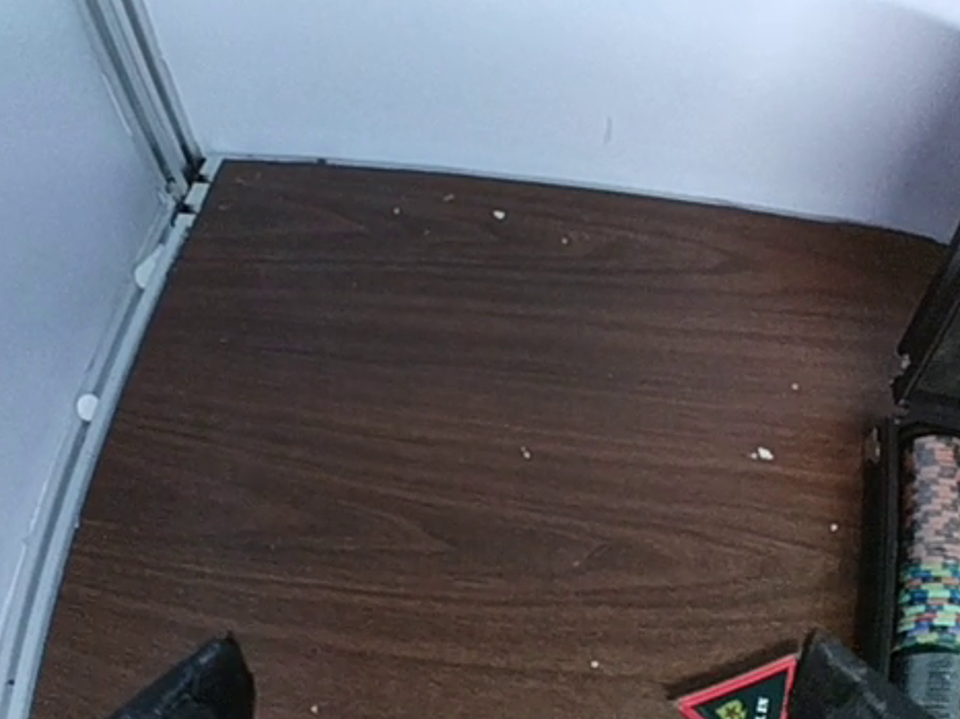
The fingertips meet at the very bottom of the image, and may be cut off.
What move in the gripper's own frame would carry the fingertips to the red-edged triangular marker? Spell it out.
Right by ten centimetres, down by nineteen centimetres and forward by twelve centimetres
